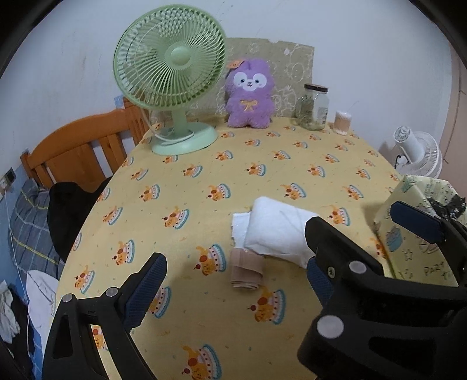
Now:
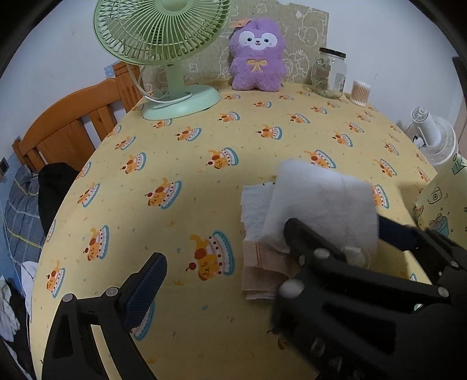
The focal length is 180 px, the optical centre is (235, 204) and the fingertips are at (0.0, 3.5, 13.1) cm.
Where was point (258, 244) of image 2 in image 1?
[241, 251]
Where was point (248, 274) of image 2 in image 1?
[235, 270]
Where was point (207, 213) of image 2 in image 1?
[208, 232]
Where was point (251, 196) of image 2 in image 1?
[239, 220]
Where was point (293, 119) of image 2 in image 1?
[276, 156]
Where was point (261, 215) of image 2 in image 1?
[244, 233]
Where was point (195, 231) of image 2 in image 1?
[200, 244]
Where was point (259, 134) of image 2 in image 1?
[247, 172]
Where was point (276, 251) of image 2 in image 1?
[254, 255]
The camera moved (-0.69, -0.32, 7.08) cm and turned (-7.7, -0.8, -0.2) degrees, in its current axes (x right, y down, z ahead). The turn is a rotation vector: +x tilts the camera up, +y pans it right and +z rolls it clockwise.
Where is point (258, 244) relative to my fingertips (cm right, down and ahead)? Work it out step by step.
In image 1: (241, 251)
Lens distortion: small
Corrected for the turn = (241, 251) rotated by (7.7, 0.8, 0.2) degrees = (243, 226)
Shift in y = 226 − 244 = -18 px
Pixels from centre = 226 − 204 = 22 px
Depth = (focal length × move down − pixels from centre × move ahead) / shift = (180 × (-0.32) − 22 × 7.08) / (-18) = (-57.6 − 155.76) / (-18) = -213.36 / (-18) = 11.9 cm
Right of the camera = (x − centre x) × depth / focal length = (258 − 235) × 11.9 / 180 = 1.5 cm
Down from the camera = (y − centre y) × depth / focal length = (244 − 204) × 11.9 / 180 = 2.6 cm
From the fingertips = (right, down, depth) − fingertips = (1.5, 2.6, 11.9) − (0.0, 3.5, 13.1) = (1.5, -0.9, -1.2) cm
Between the fingers? maybe
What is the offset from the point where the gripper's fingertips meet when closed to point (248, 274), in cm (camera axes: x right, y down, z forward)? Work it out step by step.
In image 1: (235, 270)
Lens distortion: small
Corrected for the turn = (235, 270) rotated by (7.7, 0.8, 0.2) degrees = (237, 244)
Shift in y = 244 − 274 = -30 px
Pixels from centre = 244 − 204 = 40 px
Depth = (focal length × move down − pixels from centre × move ahead) / shift = (180 × (-0.32) − 40 × 7.08) / (-30) = (-57.6 − 283.2) / (-30) = -340.8 / (-30) = 11.4 cm
Right of the camera ≈ 0.9 cm
Down from the camera ≈ 4.6 cm
From the fingertips = (right, down, depth) − fingertips = (0.9, 4.6, 11.4) − (0.0, 3.5, 13.1) = (0.9, 1.1, -1.7) cm
Between the fingers? yes
